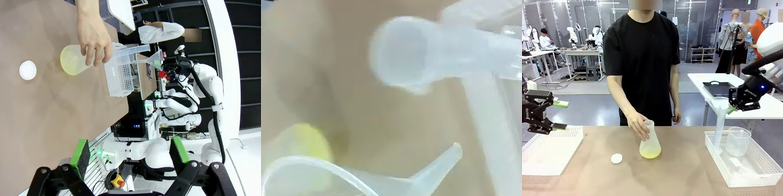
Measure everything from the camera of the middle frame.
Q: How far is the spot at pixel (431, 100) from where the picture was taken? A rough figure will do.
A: Approx. 0.42 m.
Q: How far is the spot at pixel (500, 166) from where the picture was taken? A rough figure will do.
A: Approx. 0.38 m.
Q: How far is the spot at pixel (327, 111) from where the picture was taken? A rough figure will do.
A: Approx. 0.52 m.
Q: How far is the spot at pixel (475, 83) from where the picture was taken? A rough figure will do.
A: Approx. 0.38 m.
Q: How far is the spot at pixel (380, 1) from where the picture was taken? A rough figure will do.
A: Approx. 0.45 m.
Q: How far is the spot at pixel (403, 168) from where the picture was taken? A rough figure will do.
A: Approx. 0.46 m.
